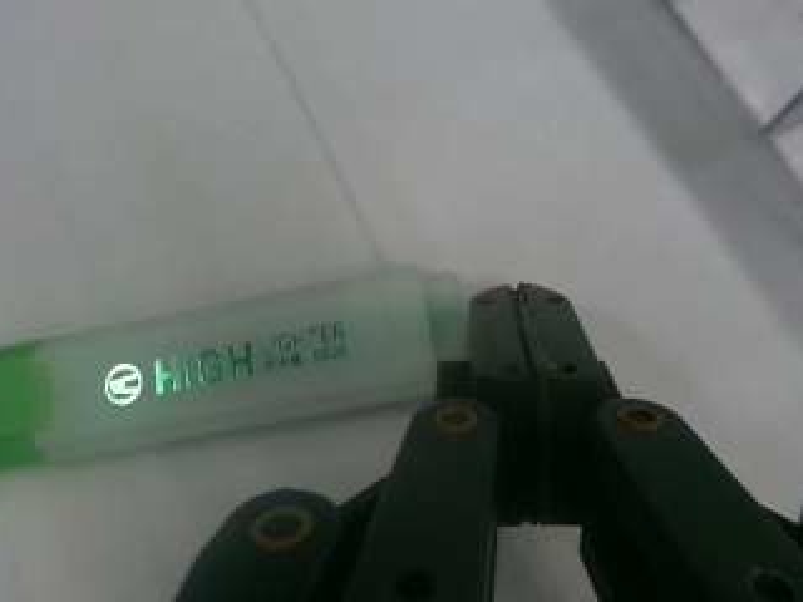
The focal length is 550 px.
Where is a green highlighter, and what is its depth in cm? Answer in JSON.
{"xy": [327, 347], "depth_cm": 10.0}
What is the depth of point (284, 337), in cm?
10.1
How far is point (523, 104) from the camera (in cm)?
12.7
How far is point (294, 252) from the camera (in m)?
0.12
